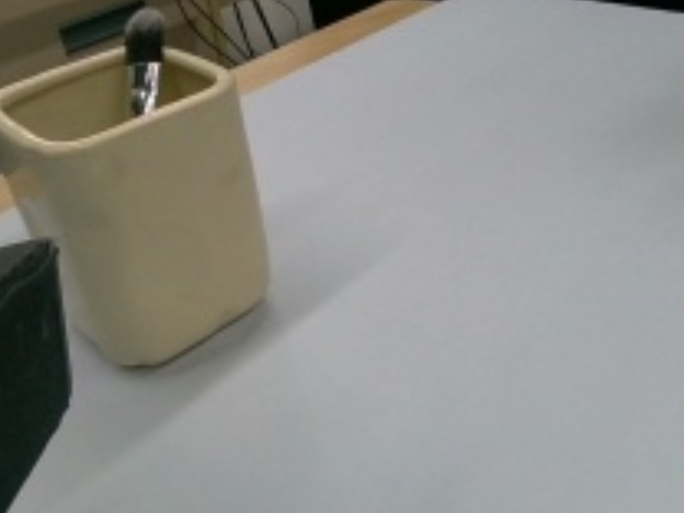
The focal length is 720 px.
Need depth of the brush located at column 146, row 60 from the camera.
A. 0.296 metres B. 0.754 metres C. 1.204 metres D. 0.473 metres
A
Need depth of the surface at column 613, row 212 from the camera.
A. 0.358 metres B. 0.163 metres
A
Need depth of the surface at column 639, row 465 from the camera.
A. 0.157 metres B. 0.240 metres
B
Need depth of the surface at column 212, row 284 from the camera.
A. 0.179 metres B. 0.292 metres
B
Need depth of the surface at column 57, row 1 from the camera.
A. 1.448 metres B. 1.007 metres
A
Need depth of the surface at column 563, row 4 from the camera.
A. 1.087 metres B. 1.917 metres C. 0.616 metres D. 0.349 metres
C
